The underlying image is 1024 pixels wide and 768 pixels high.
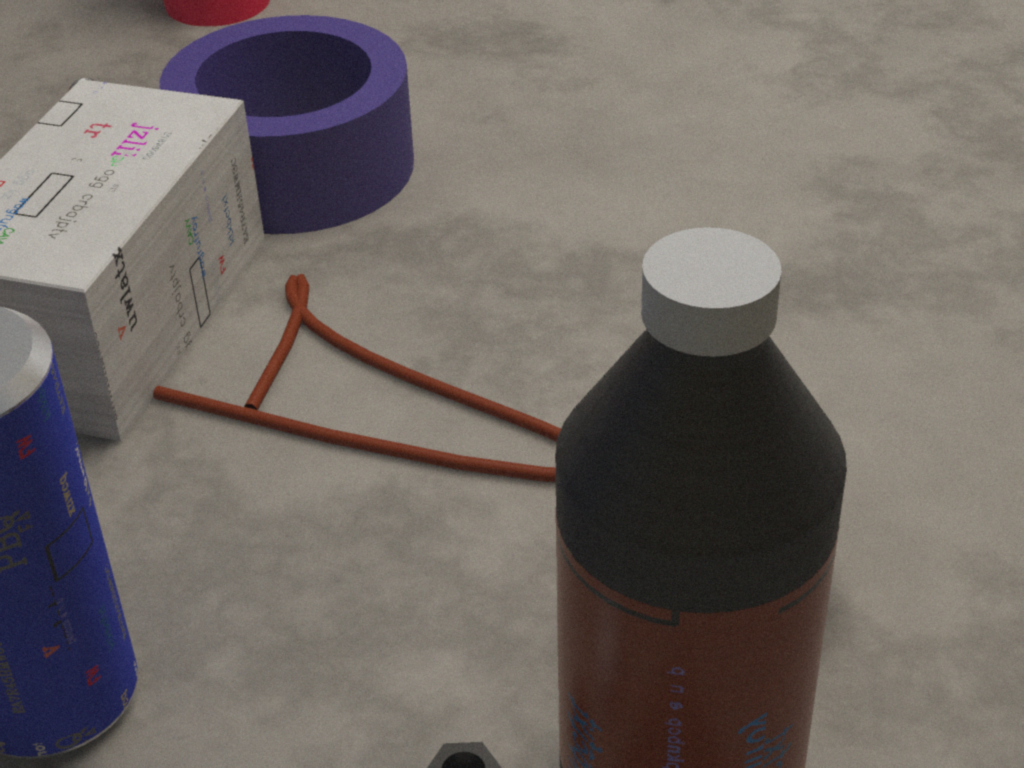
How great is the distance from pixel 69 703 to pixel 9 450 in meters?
0.095

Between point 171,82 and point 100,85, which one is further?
point 171,82

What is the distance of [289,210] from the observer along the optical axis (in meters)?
0.678

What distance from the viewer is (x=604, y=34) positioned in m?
0.816

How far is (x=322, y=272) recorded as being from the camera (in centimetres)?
66.4

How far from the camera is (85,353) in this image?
1.841ft

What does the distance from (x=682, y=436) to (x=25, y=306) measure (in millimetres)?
288

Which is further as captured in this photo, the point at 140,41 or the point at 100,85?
the point at 140,41

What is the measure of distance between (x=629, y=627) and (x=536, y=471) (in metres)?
0.183

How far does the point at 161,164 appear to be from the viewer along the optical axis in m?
0.602

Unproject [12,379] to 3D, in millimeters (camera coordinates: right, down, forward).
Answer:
(-124, -1, 402)

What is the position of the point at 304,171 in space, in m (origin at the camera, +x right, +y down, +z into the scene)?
(-0.086, -0.088, 0.668)

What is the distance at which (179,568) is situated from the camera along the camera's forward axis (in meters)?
0.536

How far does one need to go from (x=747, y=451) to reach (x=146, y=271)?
0.297 metres

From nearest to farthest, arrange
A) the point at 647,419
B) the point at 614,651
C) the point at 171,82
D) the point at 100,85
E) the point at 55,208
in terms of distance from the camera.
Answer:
the point at 647,419
the point at 614,651
the point at 55,208
the point at 100,85
the point at 171,82

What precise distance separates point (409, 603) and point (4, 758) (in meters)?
0.131

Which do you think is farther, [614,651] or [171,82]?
[171,82]

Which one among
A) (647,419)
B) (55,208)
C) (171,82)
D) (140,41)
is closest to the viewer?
(647,419)

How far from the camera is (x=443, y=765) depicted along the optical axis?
0.461 metres

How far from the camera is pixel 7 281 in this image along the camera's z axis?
0.550m

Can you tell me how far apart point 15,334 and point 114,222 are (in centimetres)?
16.4

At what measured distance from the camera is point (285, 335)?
2.045 ft

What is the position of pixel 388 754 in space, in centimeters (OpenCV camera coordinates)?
(-3.6, 10.9, 47.5)
